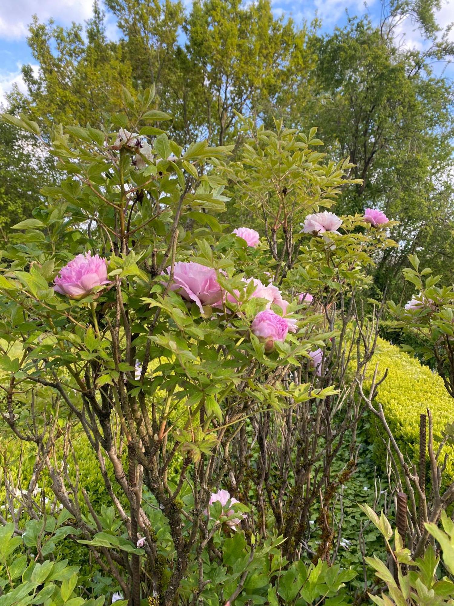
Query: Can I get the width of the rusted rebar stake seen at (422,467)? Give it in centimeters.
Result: Something like 1.3 centimeters.
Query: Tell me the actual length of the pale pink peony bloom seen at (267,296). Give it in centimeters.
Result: I'd guess 17.0 centimeters.
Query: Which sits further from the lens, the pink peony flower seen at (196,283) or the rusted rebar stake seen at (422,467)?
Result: The rusted rebar stake lies farther out.
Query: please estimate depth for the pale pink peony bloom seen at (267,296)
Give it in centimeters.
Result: Approximately 108.6 centimeters.
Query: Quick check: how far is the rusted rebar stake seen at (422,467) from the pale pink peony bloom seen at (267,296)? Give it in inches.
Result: roughly 24.9 inches
